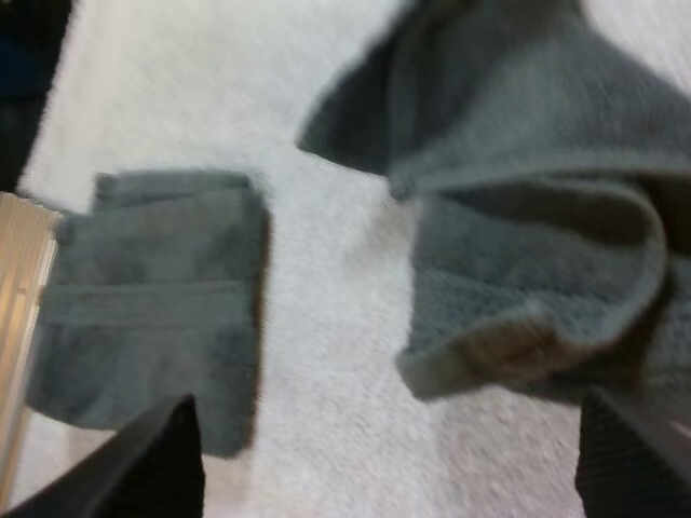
Q1. i need the depth for the surface at (164,348)
Measure in inches. Answer in a sentence.
A1. Relative to the camera, the surface at (164,348) sits at a depth of 13.8 inches.

Q2. From where the camera stands, is the surface at (530,444) or the surface at (29,248) closer? Answer in a sentence.
A2. Of the surface at (530,444) and the surface at (29,248), the shallower in depth is the surface at (530,444).

Q3. Report the point-to-point distance between the surface at (29,248) and the folded towel near (151,309). Measure in inches. Answer in a sentence.
A3. The segment joining the surface at (29,248) and the folded towel near (151,309) has a length of 5.9 inches.

Q4. How far off is the folded towel near (151,309) from whoever took this picture, in inches? Answer in a sentence.
A4. The folded towel near (151,309) appears at a camera distance of 14.0 inches.

Q5. I need to know: is the surface at (557,434) over 4 inches from the camera?
A5. Yes.

